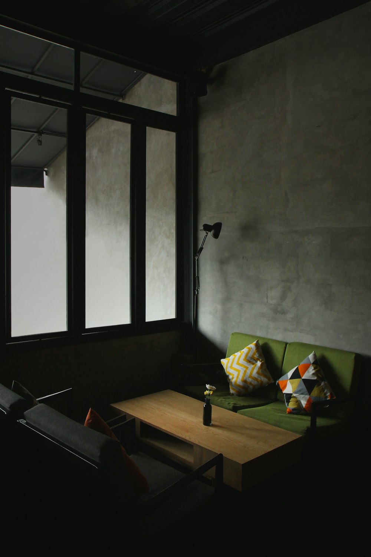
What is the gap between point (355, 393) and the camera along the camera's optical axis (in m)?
3.66

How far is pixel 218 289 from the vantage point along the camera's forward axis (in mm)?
5012

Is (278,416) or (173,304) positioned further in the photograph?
(173,304)

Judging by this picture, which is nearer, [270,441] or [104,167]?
[270,441]

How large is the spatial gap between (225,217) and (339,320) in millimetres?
1733

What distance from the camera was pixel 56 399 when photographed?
14.0ft

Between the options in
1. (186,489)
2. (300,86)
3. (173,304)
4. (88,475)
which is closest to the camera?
(88,475)

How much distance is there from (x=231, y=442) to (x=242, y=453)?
196 mm

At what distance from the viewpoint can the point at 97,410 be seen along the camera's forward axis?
176 inches

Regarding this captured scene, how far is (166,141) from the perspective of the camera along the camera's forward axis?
205 inches

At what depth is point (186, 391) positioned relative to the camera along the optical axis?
14.6ft

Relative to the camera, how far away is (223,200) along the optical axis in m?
4.92

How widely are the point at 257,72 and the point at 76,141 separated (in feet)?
6.57

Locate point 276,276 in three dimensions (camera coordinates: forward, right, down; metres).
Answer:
(4.41, 0.92, -0.02)

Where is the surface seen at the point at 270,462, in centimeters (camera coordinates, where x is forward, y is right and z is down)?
(296, 58, 125)

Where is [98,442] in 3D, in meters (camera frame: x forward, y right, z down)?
(1.98, -0.39, 0.75)

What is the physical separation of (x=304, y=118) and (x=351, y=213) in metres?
1.06

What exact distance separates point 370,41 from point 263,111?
118cm

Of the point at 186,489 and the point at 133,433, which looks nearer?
the point at 186,489

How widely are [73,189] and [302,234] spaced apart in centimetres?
229

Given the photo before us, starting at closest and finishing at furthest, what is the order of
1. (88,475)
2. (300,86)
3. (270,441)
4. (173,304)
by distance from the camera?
(88,475)
(270,441)
(300,86)
(173,304)

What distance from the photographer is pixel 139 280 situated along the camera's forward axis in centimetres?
485

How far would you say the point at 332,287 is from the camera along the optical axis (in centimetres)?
394
